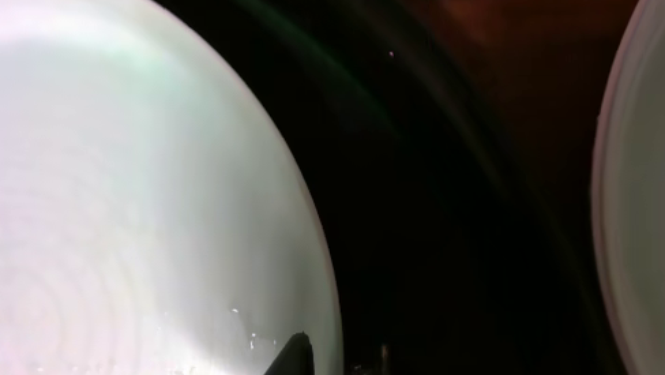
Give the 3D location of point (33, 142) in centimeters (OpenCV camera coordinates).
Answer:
(-8.0, -1.2, 11.8)

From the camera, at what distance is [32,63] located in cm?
11.7

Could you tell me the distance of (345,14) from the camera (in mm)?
110

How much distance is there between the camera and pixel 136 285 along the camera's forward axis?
0.116 m

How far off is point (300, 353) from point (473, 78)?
78 millimetres

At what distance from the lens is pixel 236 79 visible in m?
0.114

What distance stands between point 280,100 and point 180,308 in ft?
0.197

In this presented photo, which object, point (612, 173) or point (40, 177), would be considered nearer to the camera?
point (612, 173)

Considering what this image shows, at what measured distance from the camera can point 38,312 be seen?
0.117 metres

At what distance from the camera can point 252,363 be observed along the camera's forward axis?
11.1cm

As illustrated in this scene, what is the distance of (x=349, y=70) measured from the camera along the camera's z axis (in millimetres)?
111

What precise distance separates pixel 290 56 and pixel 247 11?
0.016 m

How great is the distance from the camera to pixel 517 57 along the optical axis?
0.362ft

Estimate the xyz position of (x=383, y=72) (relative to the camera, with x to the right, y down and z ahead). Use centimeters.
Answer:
(1.2, -2.8, 10.9)

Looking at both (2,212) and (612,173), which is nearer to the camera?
(612,173)

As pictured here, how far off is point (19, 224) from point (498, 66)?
132 millimetres

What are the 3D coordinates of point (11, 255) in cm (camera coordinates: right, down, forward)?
(-8.7, 1.8, 11.8)

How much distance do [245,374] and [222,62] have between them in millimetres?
80

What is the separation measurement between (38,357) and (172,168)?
0.064 metres

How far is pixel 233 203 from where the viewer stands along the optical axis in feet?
0.373
